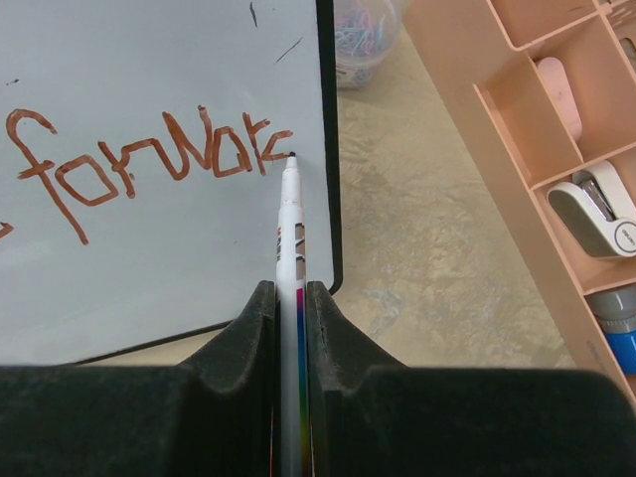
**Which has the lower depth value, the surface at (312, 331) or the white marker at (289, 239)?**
That would be the surface at (312, 331).

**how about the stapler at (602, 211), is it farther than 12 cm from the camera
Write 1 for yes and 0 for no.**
1

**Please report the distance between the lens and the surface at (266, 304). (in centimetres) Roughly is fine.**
Maybe 12 cm.

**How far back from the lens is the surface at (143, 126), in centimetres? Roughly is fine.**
Estimated at 16 cm.

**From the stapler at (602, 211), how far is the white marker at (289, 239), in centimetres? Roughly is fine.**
They're about 25 cm apart.

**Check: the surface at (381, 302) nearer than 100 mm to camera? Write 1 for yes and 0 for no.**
0

